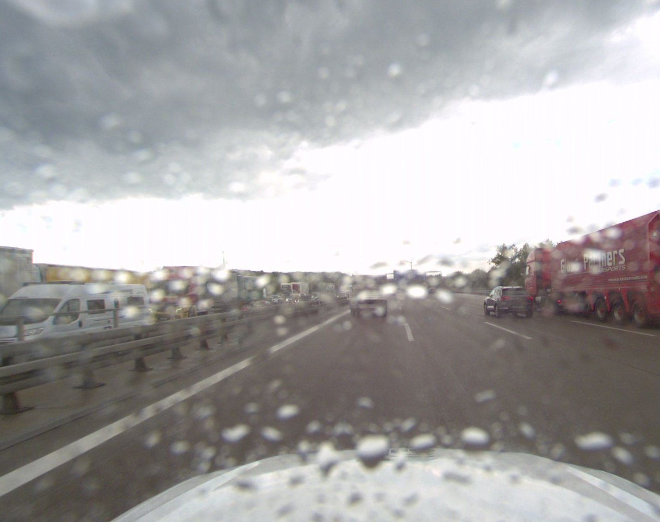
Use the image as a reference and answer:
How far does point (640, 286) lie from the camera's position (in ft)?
43.9

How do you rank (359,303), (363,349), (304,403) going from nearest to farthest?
(304,403) → (363,349) → (359,303)

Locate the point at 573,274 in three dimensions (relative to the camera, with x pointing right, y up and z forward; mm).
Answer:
(11570, -605, 18943)

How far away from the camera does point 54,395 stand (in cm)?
633

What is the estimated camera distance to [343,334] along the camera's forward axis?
551 inches

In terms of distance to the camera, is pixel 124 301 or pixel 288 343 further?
pixel 124 301

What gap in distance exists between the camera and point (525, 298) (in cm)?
1822

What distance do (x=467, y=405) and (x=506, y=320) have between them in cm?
1407

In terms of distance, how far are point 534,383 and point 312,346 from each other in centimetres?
633

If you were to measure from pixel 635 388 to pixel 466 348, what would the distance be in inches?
186

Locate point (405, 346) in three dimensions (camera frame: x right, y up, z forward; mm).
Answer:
(1987, -2160, 10782)

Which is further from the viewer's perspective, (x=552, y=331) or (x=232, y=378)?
(x=552, y=331)

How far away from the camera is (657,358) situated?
7675mm

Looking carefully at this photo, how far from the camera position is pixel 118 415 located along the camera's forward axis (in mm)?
5567

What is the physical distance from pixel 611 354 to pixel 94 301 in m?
15.8

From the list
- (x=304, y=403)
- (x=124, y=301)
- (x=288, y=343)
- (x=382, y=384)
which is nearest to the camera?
(x=304, y=403)

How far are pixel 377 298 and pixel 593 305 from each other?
978 centimetres

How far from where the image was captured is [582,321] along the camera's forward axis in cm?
1590

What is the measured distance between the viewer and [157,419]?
5.32 meters

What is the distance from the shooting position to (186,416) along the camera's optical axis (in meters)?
5.41

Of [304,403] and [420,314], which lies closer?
[304,403]

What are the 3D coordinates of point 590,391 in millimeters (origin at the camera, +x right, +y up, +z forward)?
(3659, -1801, 5487)

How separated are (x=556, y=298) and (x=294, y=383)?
17.8m
